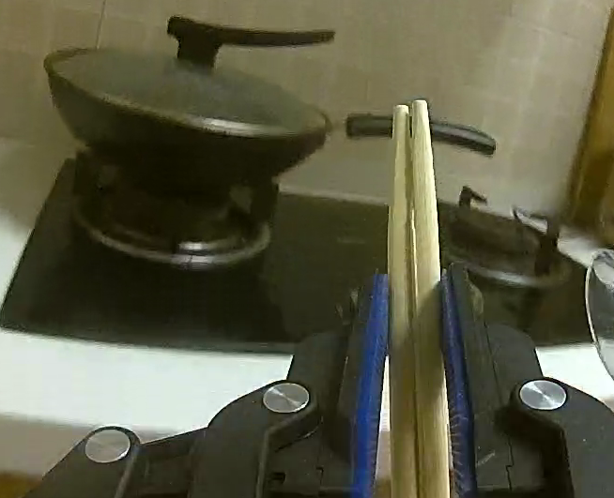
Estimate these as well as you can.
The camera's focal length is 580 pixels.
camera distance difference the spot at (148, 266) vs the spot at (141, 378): 145 mm
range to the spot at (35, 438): 311 mm
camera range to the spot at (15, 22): 721 mm
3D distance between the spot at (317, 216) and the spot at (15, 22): 524 mm
